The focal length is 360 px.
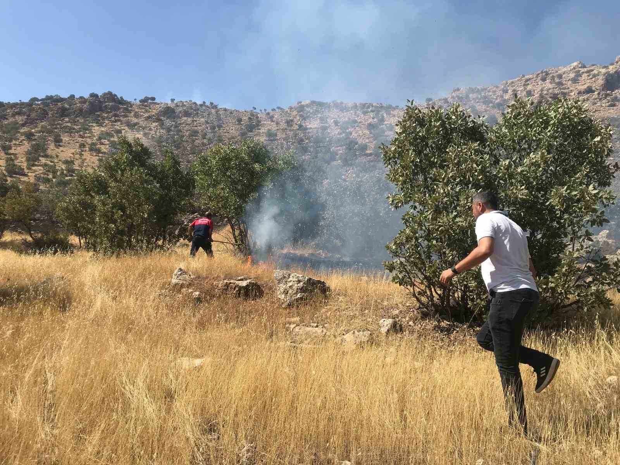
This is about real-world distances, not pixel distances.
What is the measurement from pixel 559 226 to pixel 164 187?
1388cm

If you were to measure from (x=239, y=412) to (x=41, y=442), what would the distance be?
1296 millimetres

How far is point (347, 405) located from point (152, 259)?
7.36m

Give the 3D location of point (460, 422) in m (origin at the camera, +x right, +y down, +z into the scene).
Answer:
(1.15, 1.45, 2.72)

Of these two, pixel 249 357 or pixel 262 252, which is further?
pixel 262 252

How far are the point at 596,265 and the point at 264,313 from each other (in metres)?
5.16

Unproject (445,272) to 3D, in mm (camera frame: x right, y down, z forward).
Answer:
(1083, 318, 2846)

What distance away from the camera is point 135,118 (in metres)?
54.4

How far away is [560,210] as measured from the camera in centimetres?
483

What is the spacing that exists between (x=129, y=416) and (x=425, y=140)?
535cm

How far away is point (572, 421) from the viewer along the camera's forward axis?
103 inches

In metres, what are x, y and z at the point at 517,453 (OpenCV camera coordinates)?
(1.41, 1.50, 2.42)

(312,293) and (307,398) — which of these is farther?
(312,293)

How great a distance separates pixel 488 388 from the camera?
3.12 meters

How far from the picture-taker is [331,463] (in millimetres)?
2445

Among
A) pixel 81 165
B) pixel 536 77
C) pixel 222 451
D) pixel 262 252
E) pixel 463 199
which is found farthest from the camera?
pixel 536 77

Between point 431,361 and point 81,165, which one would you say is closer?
point 431,361

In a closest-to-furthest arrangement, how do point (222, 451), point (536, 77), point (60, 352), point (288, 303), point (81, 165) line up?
point (222, 451), point (60, 352), point (288, 303), point (81, 165), point (536, 77)

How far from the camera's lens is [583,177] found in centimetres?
507

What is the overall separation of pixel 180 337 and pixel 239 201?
9.99 m

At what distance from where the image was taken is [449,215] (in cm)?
476

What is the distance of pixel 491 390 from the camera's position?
3.10 metres

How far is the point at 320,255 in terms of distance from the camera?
23375 millimetres
